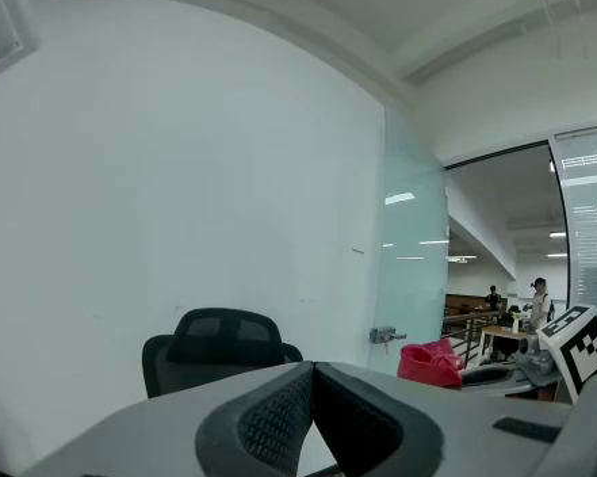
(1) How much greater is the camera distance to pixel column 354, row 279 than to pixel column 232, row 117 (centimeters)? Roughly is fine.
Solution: about 20 cm
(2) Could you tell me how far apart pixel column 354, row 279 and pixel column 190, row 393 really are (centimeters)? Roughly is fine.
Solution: about 100 cm
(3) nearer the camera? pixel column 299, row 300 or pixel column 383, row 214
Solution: pixel column 299, row 300
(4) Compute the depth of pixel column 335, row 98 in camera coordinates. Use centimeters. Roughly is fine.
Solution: about 110 cm
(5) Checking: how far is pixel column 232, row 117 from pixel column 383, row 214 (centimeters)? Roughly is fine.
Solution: about 92 cm
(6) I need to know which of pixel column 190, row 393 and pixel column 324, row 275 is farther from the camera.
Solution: pixel column 324, row 275
